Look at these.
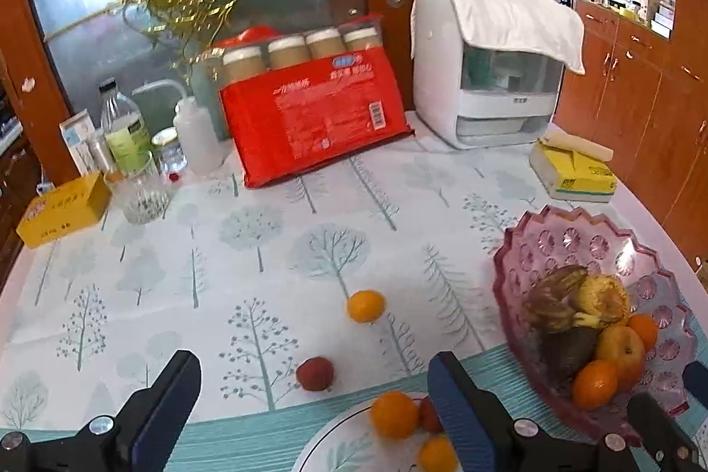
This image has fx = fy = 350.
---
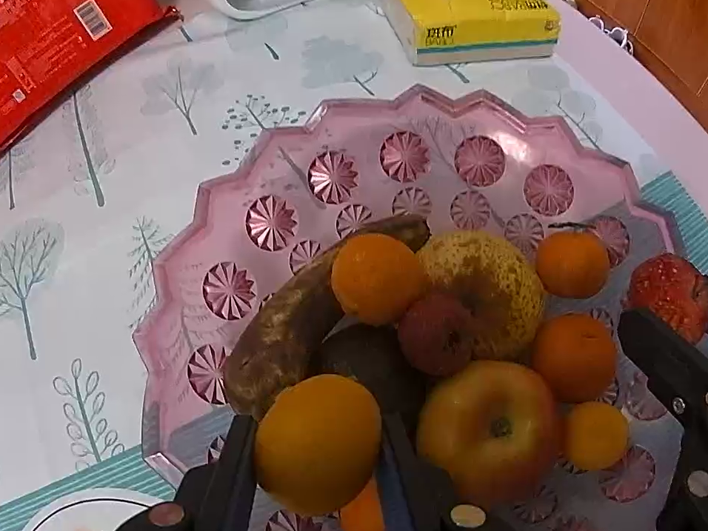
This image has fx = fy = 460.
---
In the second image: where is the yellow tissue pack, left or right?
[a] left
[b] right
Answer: b
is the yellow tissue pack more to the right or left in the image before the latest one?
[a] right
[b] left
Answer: a
